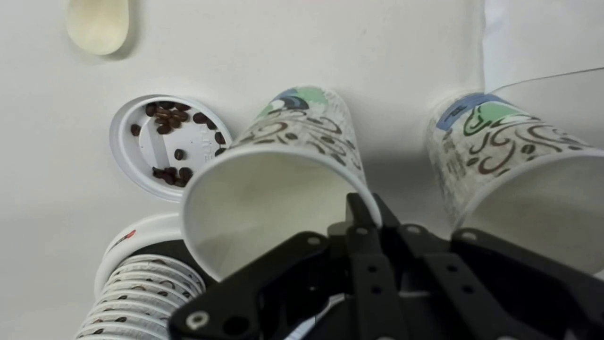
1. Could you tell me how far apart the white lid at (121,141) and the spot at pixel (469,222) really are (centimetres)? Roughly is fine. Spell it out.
Twenty-four centimetres.
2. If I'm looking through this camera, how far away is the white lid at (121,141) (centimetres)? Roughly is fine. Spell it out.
Twenty-six centimetres.
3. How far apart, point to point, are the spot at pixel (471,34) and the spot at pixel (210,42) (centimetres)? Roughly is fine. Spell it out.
Seventeen centimetres.
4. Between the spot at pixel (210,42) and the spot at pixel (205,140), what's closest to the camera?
The spot at pixel (210,42).
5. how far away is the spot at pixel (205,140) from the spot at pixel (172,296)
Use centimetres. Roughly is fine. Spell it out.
Thirteen centimetres.
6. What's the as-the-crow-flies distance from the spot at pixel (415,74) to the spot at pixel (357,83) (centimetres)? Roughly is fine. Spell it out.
Four centimetres.
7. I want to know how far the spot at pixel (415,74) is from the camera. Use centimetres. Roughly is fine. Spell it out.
Twenty-four centimetres.
